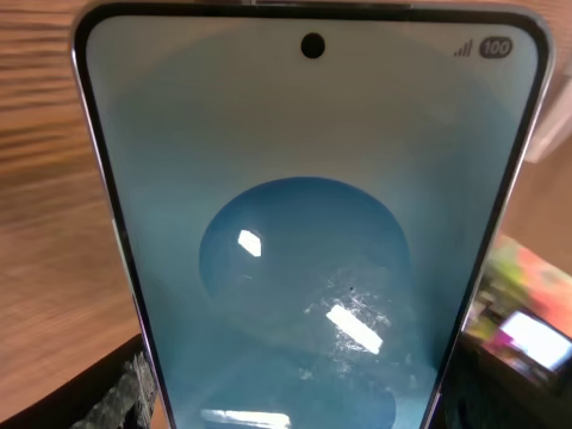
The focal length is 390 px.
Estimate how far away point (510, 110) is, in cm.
6.3
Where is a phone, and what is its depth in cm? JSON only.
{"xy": [311, 126], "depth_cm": 6.6}
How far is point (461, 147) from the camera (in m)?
0.067
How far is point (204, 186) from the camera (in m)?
0.070
